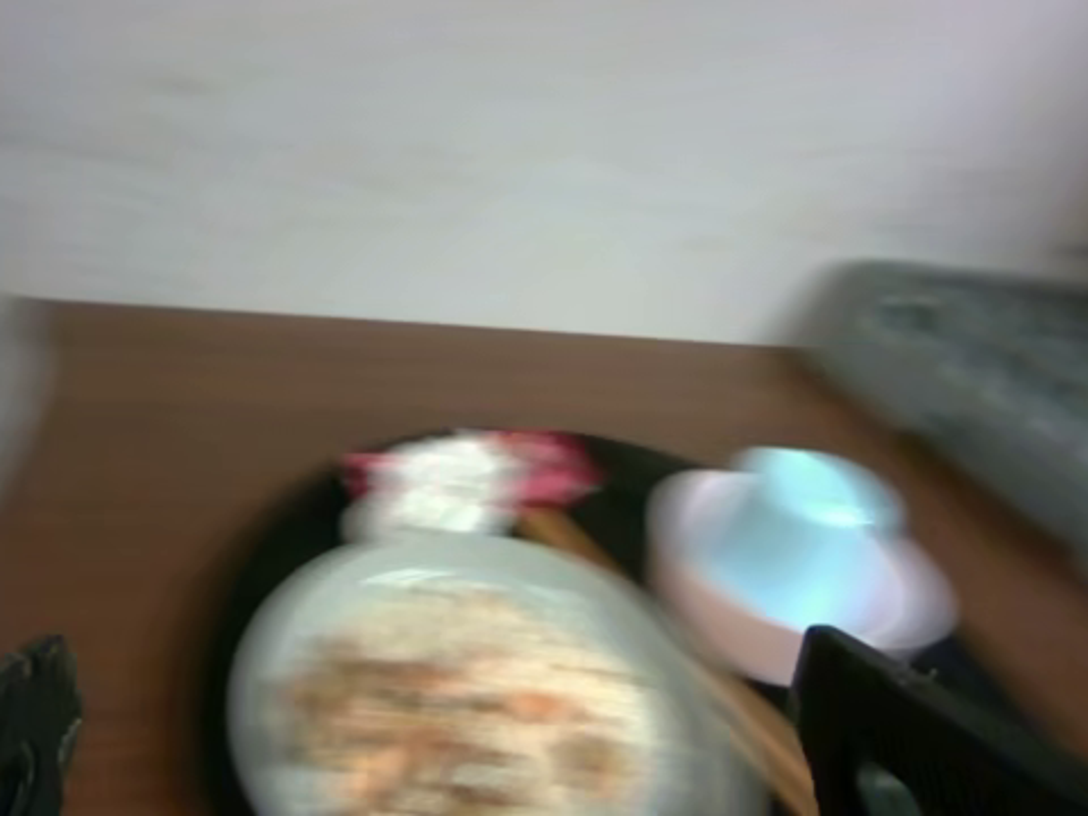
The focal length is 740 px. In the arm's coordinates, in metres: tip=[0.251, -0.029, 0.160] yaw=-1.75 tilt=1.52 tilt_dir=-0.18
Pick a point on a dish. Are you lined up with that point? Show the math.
Dish: pixel (588, 601)
Where the gripper would land, going straight down: below the image
Error right in the image ≈ 0.095 m
Error up in the image ≈ 0.194 m
Image right, in the arm's axes = (cos(yaw), sin(yaw)) = (cos(-1.75), sin(-1.75)) = (-0.178, -0.984)
Image up, in the arm's axes = (-sin(yaw), cos(yaw)) = (0.984, -0.178)
Move = error right × image right + error up × image up = 0.095 × (-0.178, -0.984) + 0.194 × (0.984, -0.178) = (0.174, -0.128) m
Target = tip + move = (0.251, -0.029) + (0.174, -0.128) = (0.425, -0.157) m
Distance to move = √(0.174² + (-0.128)²) = 0.216 m
Lined up (within 0.02 m)? 0.216 ≥ 0.02, so no
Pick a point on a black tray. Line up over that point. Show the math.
Black tray: pixel (295, 533)
Where the gripper would land, going straight down: below the image
Error right in the image ≈ -0.048 m
Error up in the image ≈ 0.224 m
Image right, in the arm's axes = (cos(yaw), sin(yaw)) = (cos(-1.75), sin(-1.75)) = (-0.178, -0.984)
Image up, in the arm's axes = (-sin(yaw), cos(yaw)) = (0.984, -0.178)
Move = error right × image right + error up × image up = -0.048 × (-0.178, -0.984) + 0.224 × (0.984, -0.178) = (0.229, 0.007) m
Target = tip + move = (0.251, -0.029) + (0.229, 0.007) = (0.480, -0.022) m
Distance to move = √(0.229² + 0.007²) = 0.229 m
Lined up to begin with (within 0.02 m)? 0.229 ≥ 0.02, so no
